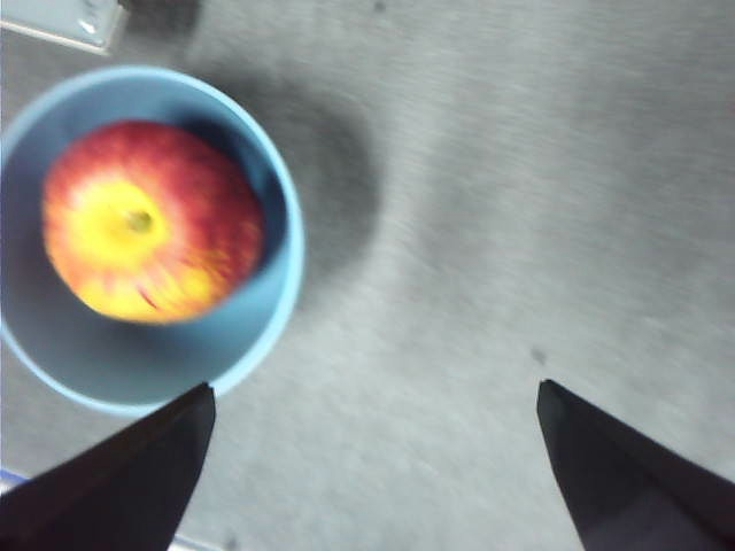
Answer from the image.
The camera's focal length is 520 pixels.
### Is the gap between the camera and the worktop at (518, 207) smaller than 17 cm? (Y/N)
N.

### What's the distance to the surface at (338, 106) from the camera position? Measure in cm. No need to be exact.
23

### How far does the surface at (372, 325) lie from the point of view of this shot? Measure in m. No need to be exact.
0.23

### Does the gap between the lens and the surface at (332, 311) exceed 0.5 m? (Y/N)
N.

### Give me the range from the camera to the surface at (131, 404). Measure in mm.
188

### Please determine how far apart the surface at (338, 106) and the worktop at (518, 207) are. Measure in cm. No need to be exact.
9

